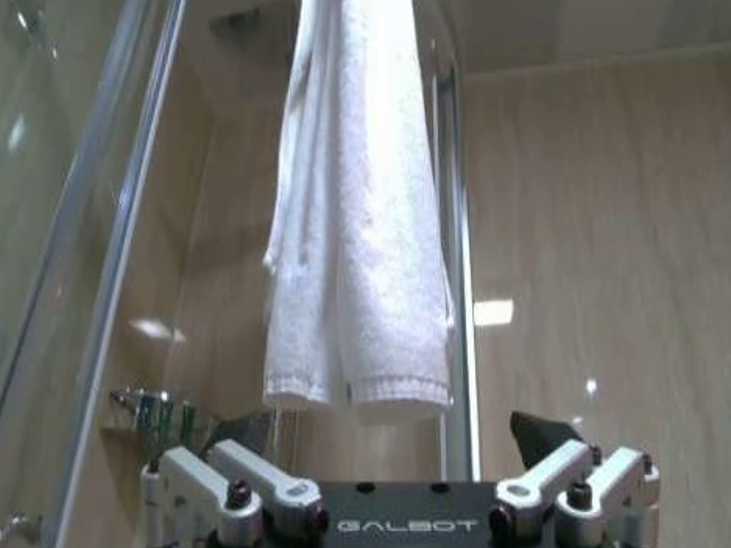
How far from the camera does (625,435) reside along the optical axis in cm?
115.7

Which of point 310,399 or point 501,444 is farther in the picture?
point 501,444

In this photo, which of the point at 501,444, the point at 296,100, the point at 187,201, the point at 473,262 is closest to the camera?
the point at 296,100

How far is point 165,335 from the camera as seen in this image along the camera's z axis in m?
1.419

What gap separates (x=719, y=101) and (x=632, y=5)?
0.327 meters

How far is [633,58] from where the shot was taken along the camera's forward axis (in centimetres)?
153.5

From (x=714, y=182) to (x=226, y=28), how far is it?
1.414m

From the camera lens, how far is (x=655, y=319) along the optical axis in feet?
4.092

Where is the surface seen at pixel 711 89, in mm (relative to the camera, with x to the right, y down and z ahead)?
(1001, -402, 1455)

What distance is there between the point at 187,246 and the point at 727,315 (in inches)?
57.59

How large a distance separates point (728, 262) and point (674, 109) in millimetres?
383

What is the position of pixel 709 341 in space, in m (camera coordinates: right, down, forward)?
(0.819, 0.120, 1.206)

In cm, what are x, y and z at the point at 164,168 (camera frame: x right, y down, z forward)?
(-58.8, -23.1, 147.4)

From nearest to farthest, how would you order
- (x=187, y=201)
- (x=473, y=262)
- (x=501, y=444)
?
(x=501, y=444), (x=473, y=262), (x=187, y=201)

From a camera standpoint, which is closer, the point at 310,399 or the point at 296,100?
the point at 310,399

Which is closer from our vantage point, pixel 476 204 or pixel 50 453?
pixel 50 453

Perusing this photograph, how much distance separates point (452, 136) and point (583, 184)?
1.693 ft

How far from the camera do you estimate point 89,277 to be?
519 mm

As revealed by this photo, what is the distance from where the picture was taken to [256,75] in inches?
63.89

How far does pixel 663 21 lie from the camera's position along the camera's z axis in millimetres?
1448

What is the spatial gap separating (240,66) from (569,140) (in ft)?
3.347

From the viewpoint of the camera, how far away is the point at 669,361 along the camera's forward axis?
1.205 meters

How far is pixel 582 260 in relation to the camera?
133.6 cm
